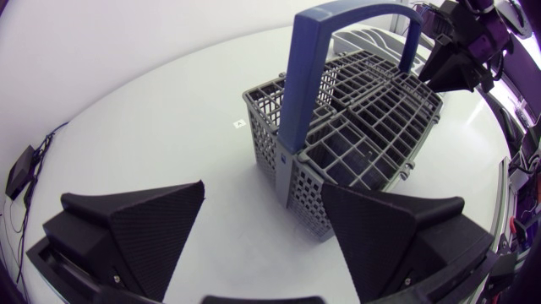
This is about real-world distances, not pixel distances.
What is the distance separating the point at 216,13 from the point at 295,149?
57.2 cm

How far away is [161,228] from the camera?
6.4 cm

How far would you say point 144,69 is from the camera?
19.34 inches

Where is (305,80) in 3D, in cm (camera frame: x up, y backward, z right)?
(3.0, -9.5, 2.2)

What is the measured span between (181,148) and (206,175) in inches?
2.88

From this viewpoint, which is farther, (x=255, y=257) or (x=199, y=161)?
(x=199, y=161)

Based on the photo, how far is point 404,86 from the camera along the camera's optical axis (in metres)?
0.182

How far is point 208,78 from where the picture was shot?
42.1cm

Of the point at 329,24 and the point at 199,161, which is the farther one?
the point at 199,161

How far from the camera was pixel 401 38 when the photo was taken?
25.88 inches

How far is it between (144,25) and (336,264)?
66.5 centimetres

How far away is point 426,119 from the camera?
14.6 cm

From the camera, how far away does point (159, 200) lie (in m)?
0.065

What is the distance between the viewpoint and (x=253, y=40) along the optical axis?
55.8cm

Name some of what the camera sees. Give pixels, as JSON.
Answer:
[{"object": "basket", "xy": [355, 127]}]

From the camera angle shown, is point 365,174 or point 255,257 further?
point 255,257

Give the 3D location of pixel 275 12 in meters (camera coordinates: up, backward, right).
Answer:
(0.470, -0.606, 0.050)
